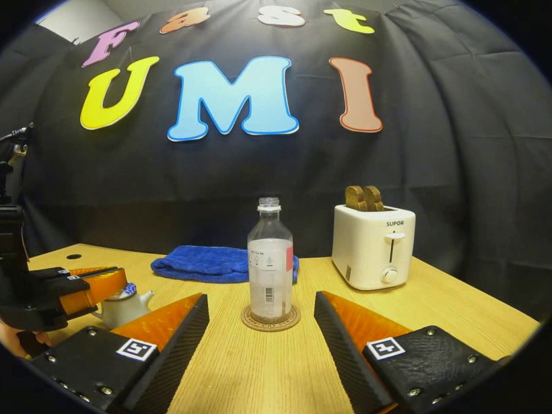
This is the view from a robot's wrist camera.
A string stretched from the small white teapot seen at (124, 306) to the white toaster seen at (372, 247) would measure 38 cm.
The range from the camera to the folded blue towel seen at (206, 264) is 42 cm.
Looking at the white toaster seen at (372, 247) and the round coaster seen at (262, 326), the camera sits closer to the round coaster.
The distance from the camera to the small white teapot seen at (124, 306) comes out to 19 cm.
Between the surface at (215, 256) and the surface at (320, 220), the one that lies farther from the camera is the surface at (320, 220).
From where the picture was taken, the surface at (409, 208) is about 56 cm away.
